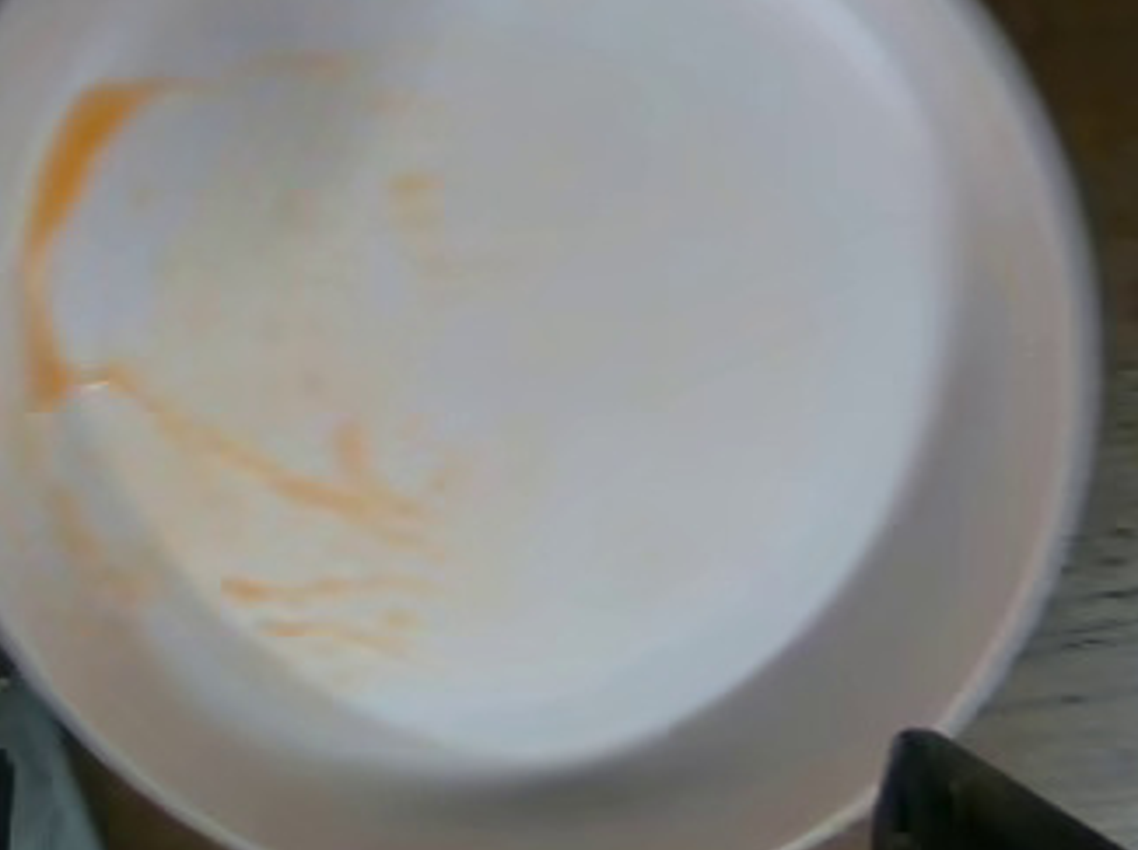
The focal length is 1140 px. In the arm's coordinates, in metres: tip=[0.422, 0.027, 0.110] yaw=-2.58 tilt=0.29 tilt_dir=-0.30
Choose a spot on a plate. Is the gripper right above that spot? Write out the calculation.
Plate: pixel (495, 299)
Spot straight below the gripper: (560, 429)
Error right in the picture ≈ -0.011 m
Error up in the picture ≈ 0.024 m
Picture right, in the arm's axes = (cos(yaw), sin(yaw)) = (cos(-2.58), sin(-2.58)) = (-0.846, -0.533)
Picture up, in the arm's axes = (-sin(yaw), cos(yaw)) = (0.533, -0.846)
Move = error right * picture right + error up * picture up = -0.011 * (-0.846, -0.533) + 0.024 * (0.533, -0.846) = (0.022, -0.014) m
Target = tip + move = (0.422, 0.027) + (0.022, -0.014) = (0.444, 0.013) m
Length of the move = sqrt(0.022^2 + (-0.014)^2) = 0.026 m
Lined up (within 0.02 m)? 0.026 >= 0.02, so no
